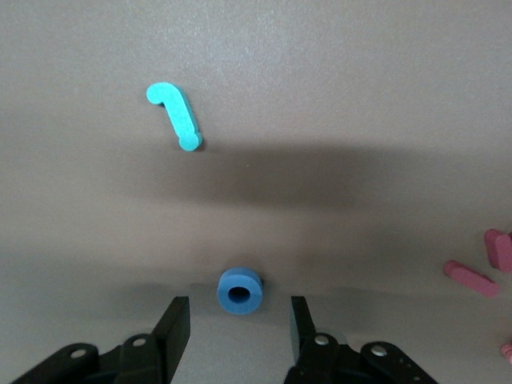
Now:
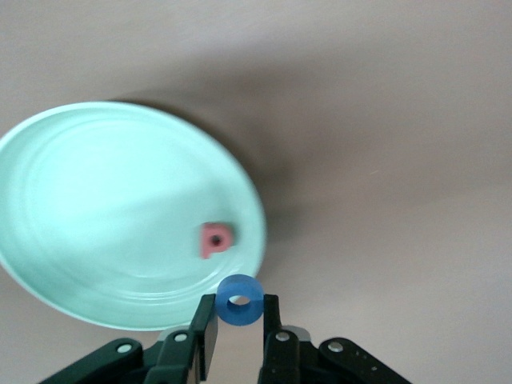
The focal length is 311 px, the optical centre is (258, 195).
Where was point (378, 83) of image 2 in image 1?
out of view
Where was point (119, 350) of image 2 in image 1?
on the gripper
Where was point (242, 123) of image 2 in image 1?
out of view
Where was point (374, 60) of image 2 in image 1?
out of view
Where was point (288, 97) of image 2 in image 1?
out of view
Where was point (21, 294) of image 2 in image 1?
out of view
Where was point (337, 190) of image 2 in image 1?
out of view
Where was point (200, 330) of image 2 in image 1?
on the gripper
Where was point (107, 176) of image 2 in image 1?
out of view
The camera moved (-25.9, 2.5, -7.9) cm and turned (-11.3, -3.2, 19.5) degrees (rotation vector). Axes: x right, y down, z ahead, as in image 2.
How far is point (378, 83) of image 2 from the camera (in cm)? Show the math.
Match in image 1: out of view, so can't triangulate
Estimated depth ≈ 21.2 cm
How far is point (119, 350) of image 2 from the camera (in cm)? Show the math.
Match in image 1: it moves with the camera, so can't triangulate
Estimated depth ≈ 10.6 cm
